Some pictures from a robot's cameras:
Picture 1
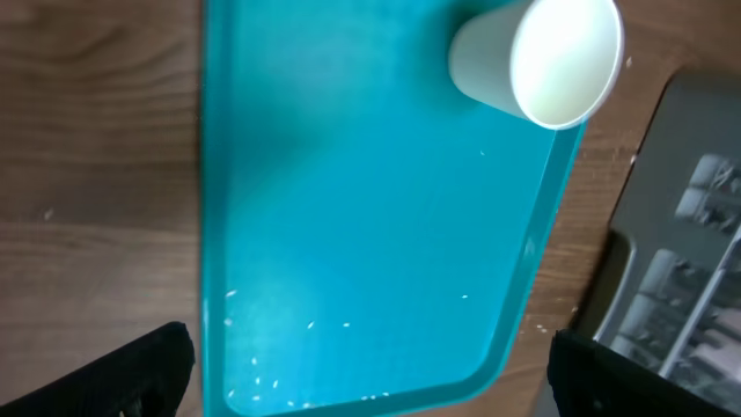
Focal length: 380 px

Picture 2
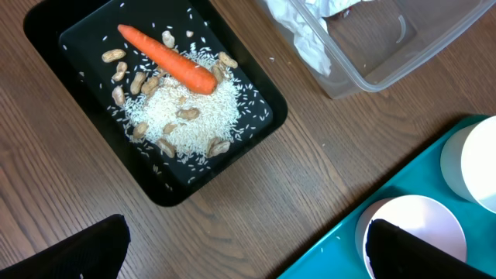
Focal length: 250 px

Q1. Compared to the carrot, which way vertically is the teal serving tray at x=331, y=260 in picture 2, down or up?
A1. down

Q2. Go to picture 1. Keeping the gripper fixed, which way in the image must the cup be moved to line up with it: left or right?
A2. left

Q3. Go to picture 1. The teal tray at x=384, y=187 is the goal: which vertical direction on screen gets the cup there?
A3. down

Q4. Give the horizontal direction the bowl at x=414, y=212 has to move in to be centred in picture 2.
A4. left

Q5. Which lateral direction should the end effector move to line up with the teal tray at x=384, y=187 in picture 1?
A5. right

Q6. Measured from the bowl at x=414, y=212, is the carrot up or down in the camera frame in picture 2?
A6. up

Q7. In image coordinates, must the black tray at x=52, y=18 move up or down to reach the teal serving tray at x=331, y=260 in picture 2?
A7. down

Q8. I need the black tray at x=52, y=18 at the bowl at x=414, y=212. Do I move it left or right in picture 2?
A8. right

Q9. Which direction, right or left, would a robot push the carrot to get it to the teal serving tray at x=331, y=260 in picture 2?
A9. right

